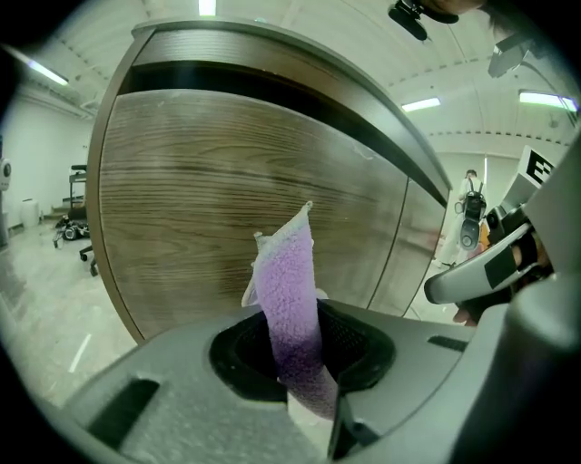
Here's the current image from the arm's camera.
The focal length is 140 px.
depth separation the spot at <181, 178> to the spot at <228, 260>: 31 millimetres
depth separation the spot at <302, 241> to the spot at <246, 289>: 48 millimetres
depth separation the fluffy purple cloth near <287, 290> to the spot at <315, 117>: 42 millimetres
